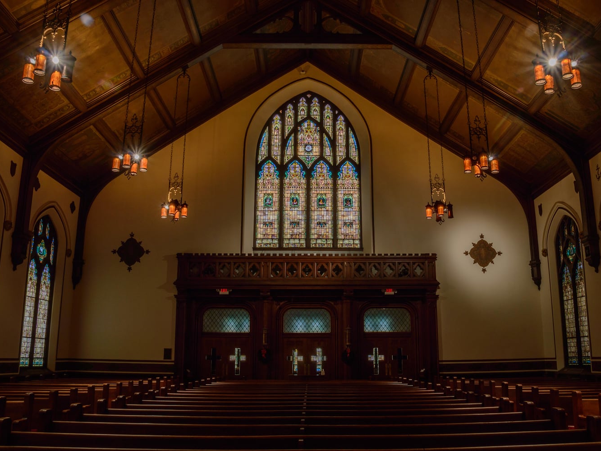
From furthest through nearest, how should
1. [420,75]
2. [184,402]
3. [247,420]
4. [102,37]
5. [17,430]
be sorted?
[420,75]
[102,37]
[184,402]
[247,420]
[17,430]

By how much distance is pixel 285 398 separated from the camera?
6.80 metres

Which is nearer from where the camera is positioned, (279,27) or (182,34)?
(182,34)

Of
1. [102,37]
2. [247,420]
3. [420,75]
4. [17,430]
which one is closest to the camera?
[17,430]

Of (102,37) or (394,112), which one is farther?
(394,112)

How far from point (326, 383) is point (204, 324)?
5171mm

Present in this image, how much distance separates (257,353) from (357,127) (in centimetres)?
776

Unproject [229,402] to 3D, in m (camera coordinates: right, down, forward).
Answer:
(-0.84, 2.08, 6.24)

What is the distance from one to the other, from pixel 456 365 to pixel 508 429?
11447mm

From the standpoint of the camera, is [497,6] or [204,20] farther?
[204,20]

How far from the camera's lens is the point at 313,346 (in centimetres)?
1526

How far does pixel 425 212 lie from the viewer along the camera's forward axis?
15.2 meters

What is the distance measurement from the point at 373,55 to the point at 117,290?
1009 cm

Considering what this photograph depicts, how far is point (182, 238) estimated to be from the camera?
52.4 feet

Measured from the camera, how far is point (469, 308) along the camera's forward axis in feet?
50.7

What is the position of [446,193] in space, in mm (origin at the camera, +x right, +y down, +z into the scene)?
(4499, -982, 16296)

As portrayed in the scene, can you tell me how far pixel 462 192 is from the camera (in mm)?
16260

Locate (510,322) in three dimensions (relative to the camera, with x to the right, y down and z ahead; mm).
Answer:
(6130, 2840, 15404)

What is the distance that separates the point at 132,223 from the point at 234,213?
3.08m

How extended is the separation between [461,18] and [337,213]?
6891 millimetres

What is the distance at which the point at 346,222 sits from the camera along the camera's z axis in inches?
653

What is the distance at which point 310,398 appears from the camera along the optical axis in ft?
22.0

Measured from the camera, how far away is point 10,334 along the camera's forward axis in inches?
481
